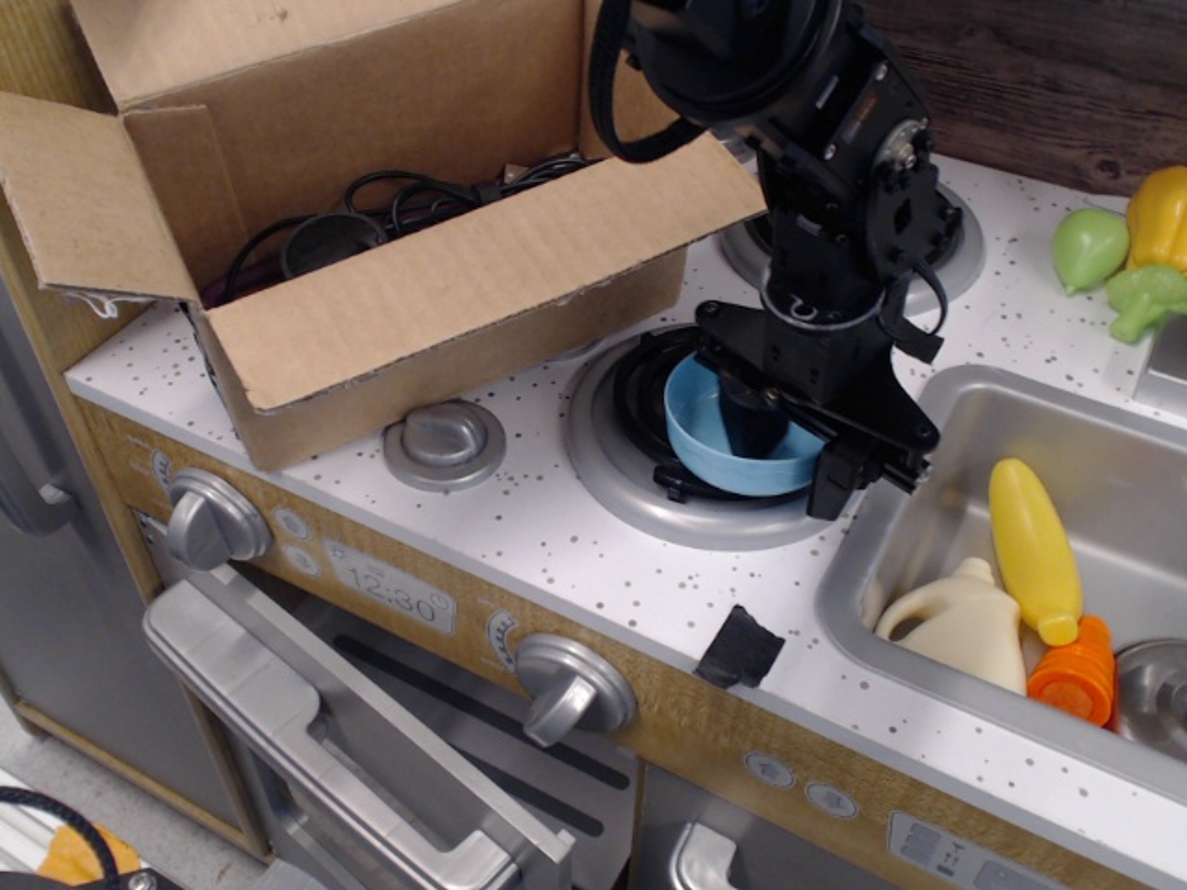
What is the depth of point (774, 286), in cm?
37.2
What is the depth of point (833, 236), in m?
0.338
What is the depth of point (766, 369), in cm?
40.7
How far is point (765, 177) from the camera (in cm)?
34.2
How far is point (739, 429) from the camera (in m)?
0.444
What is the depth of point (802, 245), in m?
0.347
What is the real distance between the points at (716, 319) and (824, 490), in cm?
7.7
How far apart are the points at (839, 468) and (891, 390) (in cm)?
3.4
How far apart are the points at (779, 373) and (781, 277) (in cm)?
4.7
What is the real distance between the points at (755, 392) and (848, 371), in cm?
4.6
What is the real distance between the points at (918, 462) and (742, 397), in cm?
6.9
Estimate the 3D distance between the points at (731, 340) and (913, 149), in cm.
12.3
